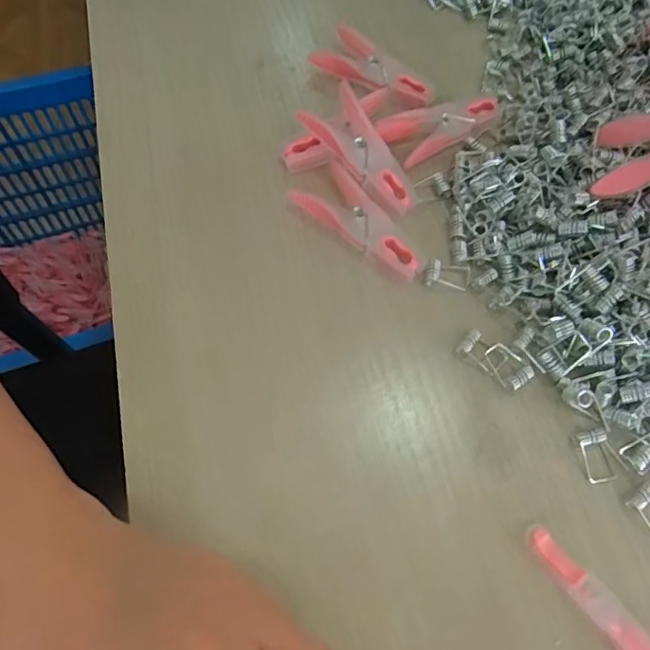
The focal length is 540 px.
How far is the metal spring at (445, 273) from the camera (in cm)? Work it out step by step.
Opposite edges: (422, 271), (469, 278)
Real span ≈ 2.4 cm
Span in pixels = sqrt((469 - 422)^2 + (278 - 271)^2) = 48 px
Distance from the camera = focal length * real span / span in pixels = 540 * 2.4 / 48 = 27.0 cm
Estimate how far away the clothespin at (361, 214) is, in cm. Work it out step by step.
Opposite edges: (289, 192), (418, 272)
Real span ≈ 8.0 cm
Span in pixels = sqrt((418 - 289)^2 + (272 - 192)^2) = 152 px
Distance from the camera = focal length * real span / span in pixels = 540 * 8.0 / 152 = 28.4 cm
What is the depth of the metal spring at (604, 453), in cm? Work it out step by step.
Opposite edges: (589, 429), (605, 483)
Real span ≈ 2.5 cm
Span in pixels = sqrt((605 - 589)^2 + (483 - 429)^2) = 56 px
Distance from the camera = focal length * real span / span in pixels = 540 * 2.5 / 56 = 24.1 cm
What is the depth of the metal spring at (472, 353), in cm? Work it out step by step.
Opposite edges: (455, 348), (493, 374)
Real span ≈ 2.2 cm
Span in pixels = sqrt((493 - 455)^2 + (374 - 348)^2) = 46 px
Distance from the camera = focal length * real span / span in pixels = 540 * 2.2 / 46 = 25.8 cm
